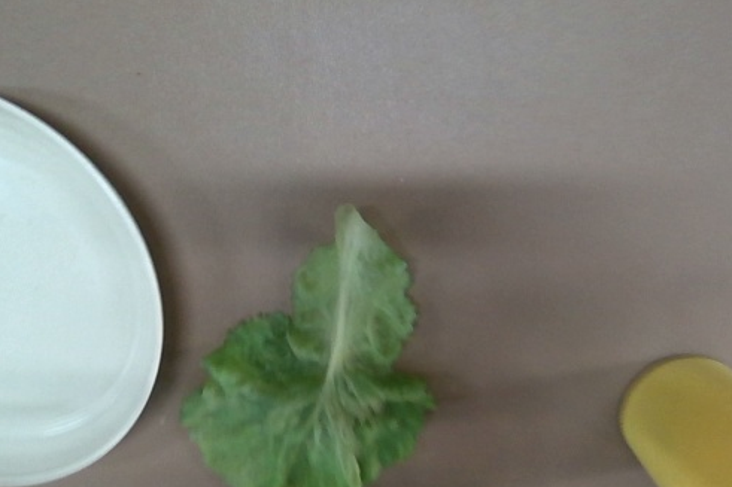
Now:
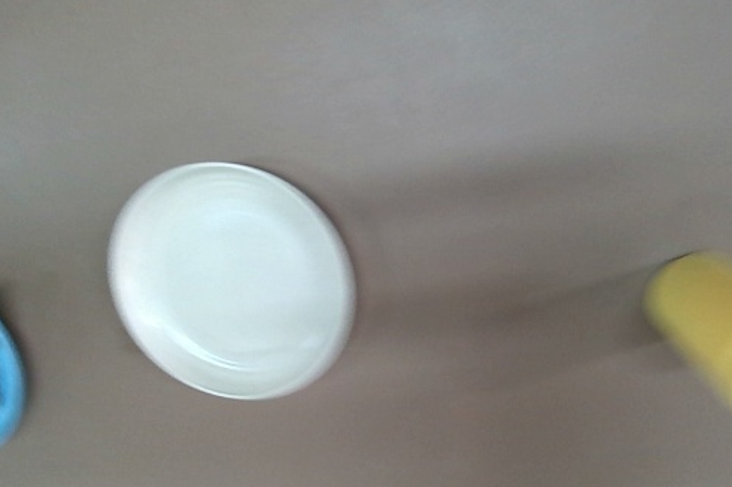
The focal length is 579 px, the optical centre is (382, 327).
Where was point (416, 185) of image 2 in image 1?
[301, 185]
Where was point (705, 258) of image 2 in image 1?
[717, 367]
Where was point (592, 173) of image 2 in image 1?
[576, 214]
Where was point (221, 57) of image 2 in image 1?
out of view
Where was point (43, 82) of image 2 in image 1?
out of view
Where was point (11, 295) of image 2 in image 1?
out of view
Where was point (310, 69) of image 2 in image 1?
out of view
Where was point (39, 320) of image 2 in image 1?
out of view
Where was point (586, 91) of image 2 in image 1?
[588, 84]
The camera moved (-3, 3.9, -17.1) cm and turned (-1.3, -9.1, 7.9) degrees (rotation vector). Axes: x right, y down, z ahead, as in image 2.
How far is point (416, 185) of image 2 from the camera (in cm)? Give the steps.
Same point in image 1: (301, 185)
Lens distortion: small
Without the rotation = (301, 185) rotated by (1.3, 9.1, -7.9) degrees = (374, 179)
Disparity in x = 374 - 416 = -42 px
Pixels from centre = 374 - 382 = -8 px
Depth = (focal length * move right - pixels from centre * move ahead) / disparity = (579 * (-3) - (-8) * (-17.1)) / (-42) = (-1737 - 136.8) / (-42) = -1873.8 / (-42) = 44.6 cm
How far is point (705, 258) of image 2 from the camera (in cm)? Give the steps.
Same point in image 1: (717, 367)
Lens distortion: small
Without the rotation = (717, 367) rotated by (1.3, 9.1, -7.9) degrees = (855, 299)
Disparity in x = 855 - 705 = 150 px
Pixels from centre = 855 - 382 = 473 px
Depth = (focal length * move right - pixels from centre * move ahead) / disparity = (579 * (-3) - 473 * (-17.1)) / 150 = (-1737 - (-8088.3)) / 150 = 6351.3 / 150 = 42.3 cm
